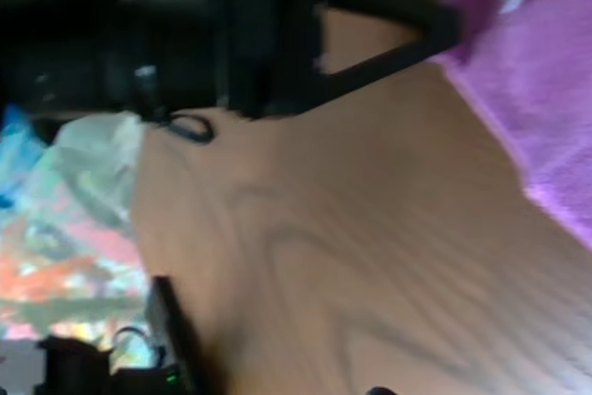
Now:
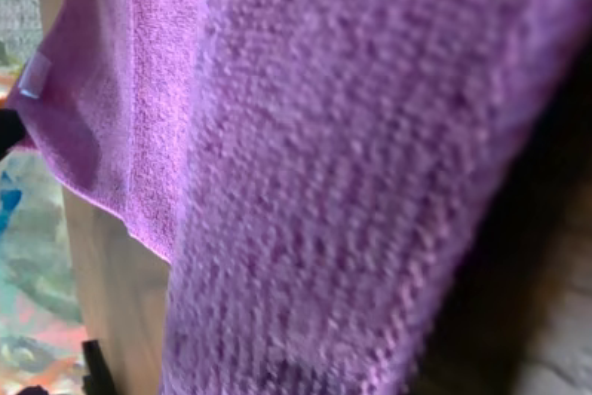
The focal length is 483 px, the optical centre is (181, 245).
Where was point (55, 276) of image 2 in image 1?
[101, 176]
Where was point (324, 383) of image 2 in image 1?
moved
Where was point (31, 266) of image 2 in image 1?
[81, 159]
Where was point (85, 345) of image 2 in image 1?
[156, 279]
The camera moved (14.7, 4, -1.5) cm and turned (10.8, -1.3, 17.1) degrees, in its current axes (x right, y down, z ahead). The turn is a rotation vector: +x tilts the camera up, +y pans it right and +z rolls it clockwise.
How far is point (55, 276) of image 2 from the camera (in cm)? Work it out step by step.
Match in image 1: (101, 176)
Lens distortion: small
With the camera's turn undone = (101, 176) rotated by (-10.8, 1.3, -17.1) degrees = (109, 291)
Parallax in x = 109 - 55 = 54 px
Pixels from centre = 109 - 181 = -72 px
Depth = (focal length × move right - pixels from centre × move ahead) / parallax = (483 × 14.7 - (-72) × (-1.5)) / 54 = (7100.1 - 108) / 54 = 6992.1 / 54 = 129.5 cm
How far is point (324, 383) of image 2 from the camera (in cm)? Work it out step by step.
Match in image 1: it moved, so can't triangulate
Depth by eye ≈ 6.7 cm
